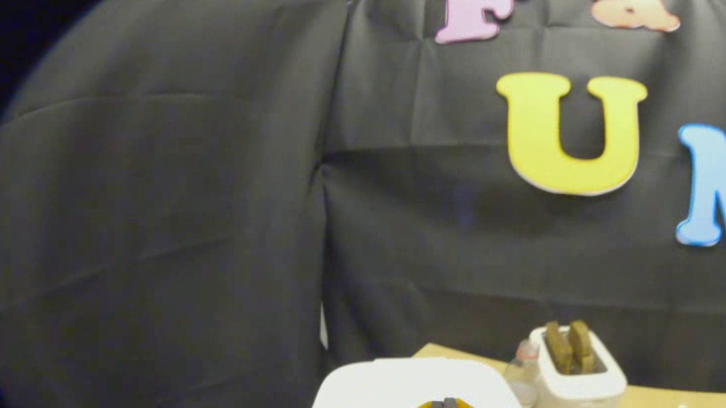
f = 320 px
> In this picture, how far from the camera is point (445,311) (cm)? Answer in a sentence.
The distance between the lens and point (445,311) is 78.2 cm.
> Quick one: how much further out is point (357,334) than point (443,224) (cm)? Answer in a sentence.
How much farther point (357,334) is than point (443,224) from the camera: 17.6 cm.
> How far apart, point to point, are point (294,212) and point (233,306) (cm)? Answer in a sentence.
The vector from point (294,212) to point (233,306) has a length of 34.7 cm.
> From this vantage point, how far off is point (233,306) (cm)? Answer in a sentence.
From the viewpoint of this photo, point (233,306) is 76.8 cm away.
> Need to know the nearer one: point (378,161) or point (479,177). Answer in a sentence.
In the depth comparison of point (378,161) and point (479,177), the closer one is point (479,177).
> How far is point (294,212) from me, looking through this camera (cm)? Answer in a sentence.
In this image, the depth of point (294,212) is roughly 93.3 cm.
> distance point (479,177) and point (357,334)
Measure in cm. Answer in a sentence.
The distance of point (479,177) from point (357,334) is about 67.9 cm.
